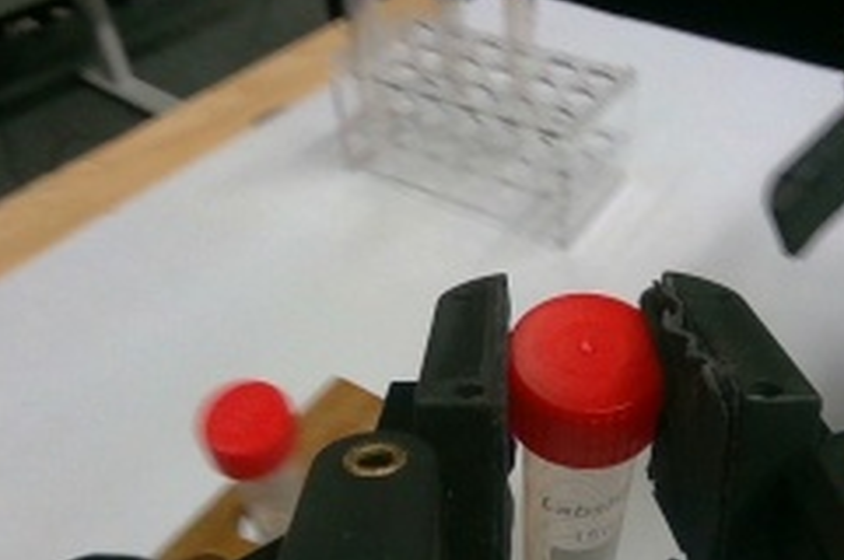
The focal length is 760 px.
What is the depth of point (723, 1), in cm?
96.9
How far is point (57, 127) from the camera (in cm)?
166.0
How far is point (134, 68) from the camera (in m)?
1.845
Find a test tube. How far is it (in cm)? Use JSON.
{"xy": [250, 428], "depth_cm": 16.8}
